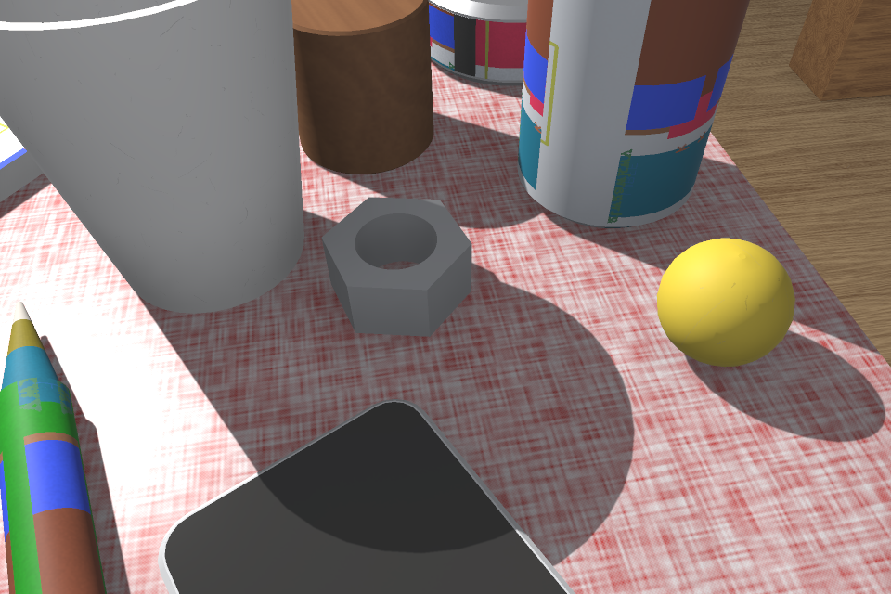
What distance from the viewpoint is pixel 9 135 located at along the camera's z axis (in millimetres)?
276

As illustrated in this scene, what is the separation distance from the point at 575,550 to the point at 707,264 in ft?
0.255

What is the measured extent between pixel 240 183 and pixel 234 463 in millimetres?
72

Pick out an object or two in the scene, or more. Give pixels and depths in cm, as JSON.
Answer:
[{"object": "cylinder", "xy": [363, 83], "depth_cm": 23.0}, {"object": "ball", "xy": [726, 302], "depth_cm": 17.2}]

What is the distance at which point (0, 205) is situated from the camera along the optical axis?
0.824 ft

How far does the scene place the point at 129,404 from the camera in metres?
0.192

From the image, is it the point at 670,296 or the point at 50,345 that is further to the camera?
the point at 50,345

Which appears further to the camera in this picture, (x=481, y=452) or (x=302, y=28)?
(x=302, y=28)

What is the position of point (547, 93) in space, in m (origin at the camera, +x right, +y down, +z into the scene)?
(0.030, -0.060, 0.206)

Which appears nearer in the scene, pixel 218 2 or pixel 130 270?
pixel 218 2

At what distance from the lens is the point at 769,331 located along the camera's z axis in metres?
0.174

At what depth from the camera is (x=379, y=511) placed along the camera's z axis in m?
0.160

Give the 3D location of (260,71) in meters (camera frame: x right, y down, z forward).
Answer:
(-0.044, -0.054, 0.166)

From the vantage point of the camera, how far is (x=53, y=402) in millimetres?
175

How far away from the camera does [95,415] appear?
0.189 meters

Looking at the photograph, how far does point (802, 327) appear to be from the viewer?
0.671 ft

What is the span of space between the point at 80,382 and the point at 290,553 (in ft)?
0.288

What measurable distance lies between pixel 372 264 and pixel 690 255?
0.096 metres
